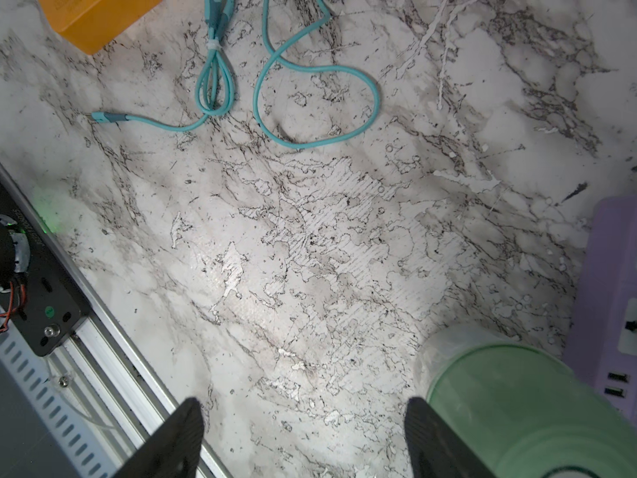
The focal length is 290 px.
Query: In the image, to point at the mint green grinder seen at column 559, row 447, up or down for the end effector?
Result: down
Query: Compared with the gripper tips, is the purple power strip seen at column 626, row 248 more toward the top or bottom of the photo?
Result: top
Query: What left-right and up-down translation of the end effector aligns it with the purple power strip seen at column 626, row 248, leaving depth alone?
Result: 20.5 cm to the right, 0.7 cm up
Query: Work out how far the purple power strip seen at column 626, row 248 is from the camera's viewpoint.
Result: 18.6 cm
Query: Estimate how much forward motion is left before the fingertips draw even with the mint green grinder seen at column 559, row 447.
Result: 1.2 cm
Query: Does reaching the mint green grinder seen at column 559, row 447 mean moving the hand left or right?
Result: right
